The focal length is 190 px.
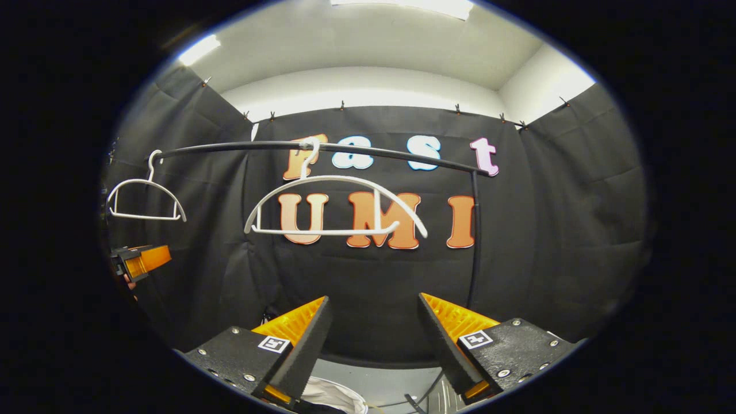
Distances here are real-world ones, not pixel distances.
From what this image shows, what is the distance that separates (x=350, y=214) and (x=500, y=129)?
1218 millimetres

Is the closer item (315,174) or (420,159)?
(420,159)

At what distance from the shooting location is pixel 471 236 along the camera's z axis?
861mm

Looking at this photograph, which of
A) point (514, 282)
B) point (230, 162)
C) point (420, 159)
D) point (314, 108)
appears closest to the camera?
point (420, 159)

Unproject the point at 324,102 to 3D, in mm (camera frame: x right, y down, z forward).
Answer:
(-358, -976, 1191)

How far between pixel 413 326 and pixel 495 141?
1.366 metres

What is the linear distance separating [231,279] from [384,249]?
3.333 feet

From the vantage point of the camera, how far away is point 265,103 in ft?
4.226

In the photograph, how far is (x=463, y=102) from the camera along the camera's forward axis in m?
1.355

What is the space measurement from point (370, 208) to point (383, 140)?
0.471 m

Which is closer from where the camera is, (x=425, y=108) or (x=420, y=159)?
(x=420, y=159)

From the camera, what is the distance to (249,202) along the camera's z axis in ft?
3.565

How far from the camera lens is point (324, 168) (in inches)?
43.59

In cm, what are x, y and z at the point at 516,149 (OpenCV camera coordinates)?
(98.5, -46.8, 87.2)

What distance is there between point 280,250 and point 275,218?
251 millimetres

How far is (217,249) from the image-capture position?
0.846m

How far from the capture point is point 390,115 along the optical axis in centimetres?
105.3

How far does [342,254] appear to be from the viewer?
99.6 centimetres

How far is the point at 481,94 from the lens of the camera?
1.383m

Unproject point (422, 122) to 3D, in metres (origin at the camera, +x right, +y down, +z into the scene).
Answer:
(0.335, -0.636, 1.010)

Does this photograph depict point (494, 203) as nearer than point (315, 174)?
Yes

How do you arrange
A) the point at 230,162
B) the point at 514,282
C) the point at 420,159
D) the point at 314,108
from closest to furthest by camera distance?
the point at 420,159 → the point at 514,282 → the point at 230,162 → the point at 314,108

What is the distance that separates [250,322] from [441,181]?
1.576m
